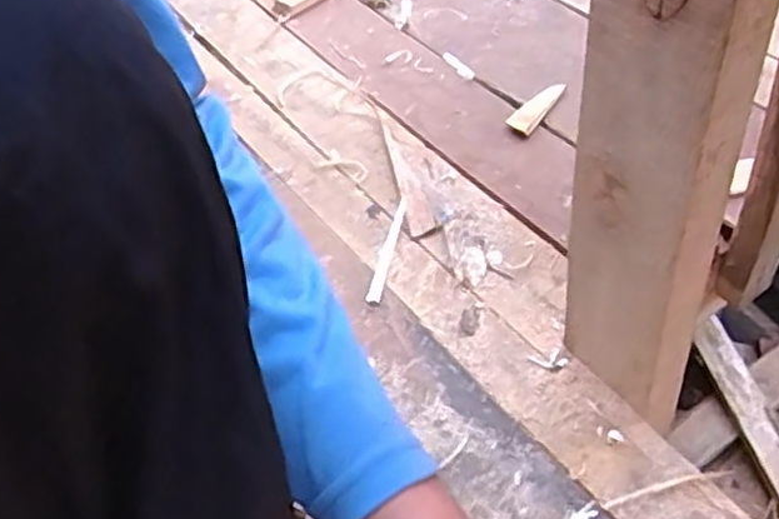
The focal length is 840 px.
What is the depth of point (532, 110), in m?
0.899
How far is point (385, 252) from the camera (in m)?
0.763
